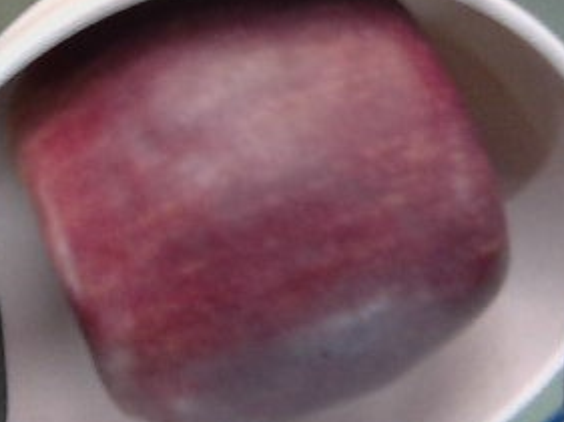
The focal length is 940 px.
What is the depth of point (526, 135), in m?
0.17
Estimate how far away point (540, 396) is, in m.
0.26
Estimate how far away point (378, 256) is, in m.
0.14
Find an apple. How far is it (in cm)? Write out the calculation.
Position in the image: (259, 177)
Opposite edges: (61, 278), (465, 110)
Size in the image = √((465 − 61)² + (278 − 110)²) = 438 px
True size ≈ 6.9 cm
Distance from the camera = focal length × true size / size in the image = 940 × 6.9 / 438 = 14.8 cm
